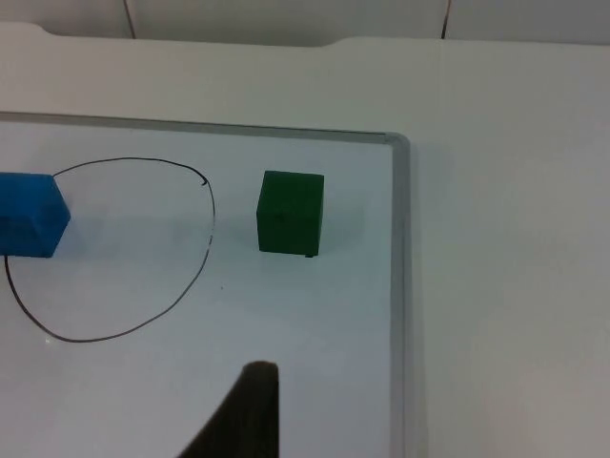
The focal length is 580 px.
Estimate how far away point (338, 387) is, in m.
0.406
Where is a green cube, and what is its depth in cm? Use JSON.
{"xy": [291, 213], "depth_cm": 44.9}
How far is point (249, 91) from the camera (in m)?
0.651
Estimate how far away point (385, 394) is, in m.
0.402
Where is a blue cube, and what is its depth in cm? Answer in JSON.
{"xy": [29, 215], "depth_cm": 44.5}
